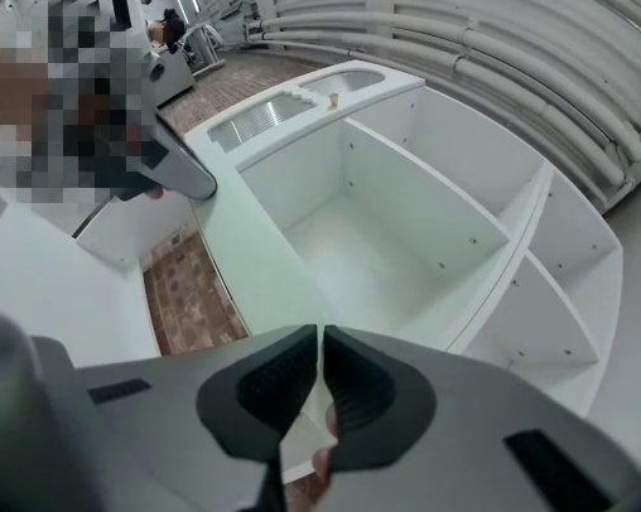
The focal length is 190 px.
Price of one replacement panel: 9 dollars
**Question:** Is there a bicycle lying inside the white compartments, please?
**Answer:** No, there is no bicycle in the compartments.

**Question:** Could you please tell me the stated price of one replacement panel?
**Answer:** 9 dollars

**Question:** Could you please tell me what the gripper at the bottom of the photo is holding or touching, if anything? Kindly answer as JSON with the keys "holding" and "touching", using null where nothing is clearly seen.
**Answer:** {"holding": null, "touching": null}

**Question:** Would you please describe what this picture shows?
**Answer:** A wide-angle view over a two-fingered gripper shows a white furniture unit with open compartments on a brick-patterned floor, with pipes along the wall behind it and a pixelated area at the upper left.

**Question:** the spot at (202, 88) further than 1000 mm from cam
(Y/N)
**Answer:** Y.

**Question:** Does the camera see the shelf at pixel (366, 247) from a shorter distance than the spot at (471, 240)? (Y/N)
**Answer:** N.

